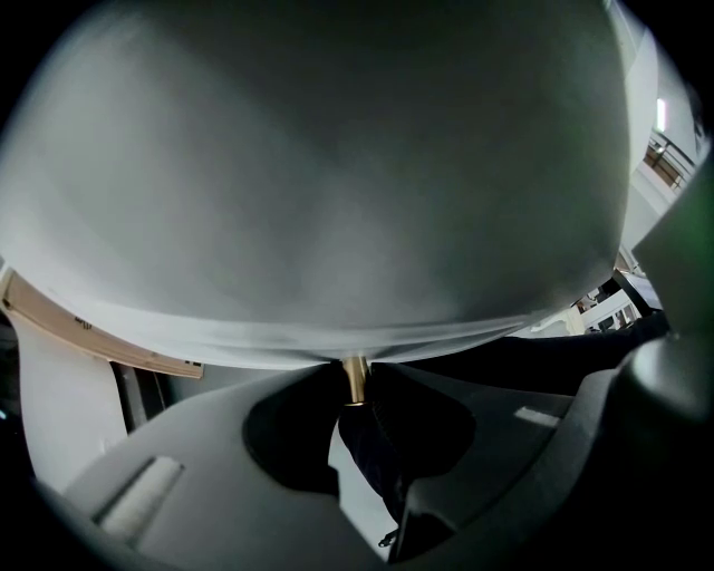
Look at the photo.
Q1. What is the distance between the camera and the point at (351, 356), in mm? Reply in plain English.
A1. The depth at the point at (351, 356) is 96 millimeters.

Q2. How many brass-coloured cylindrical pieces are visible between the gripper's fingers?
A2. There is one brass-coloured piece.

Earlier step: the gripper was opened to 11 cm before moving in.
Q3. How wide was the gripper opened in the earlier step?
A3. It was opened to 11 cm.

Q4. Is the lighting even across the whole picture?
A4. No, the edges and lower areas are very dark while the background at the right is brighter.

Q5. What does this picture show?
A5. A fisheye view from a gripper shows a large smooth grey surface filling the upper part, with a small brass-coloured piece at its lower edge between dark gripper fingers, and parts of a room behind.

Q6. Determine whether the small brass knob near (355, 377) is positioned at a distance of less than 40 millimeters from the camera.
A6. No.

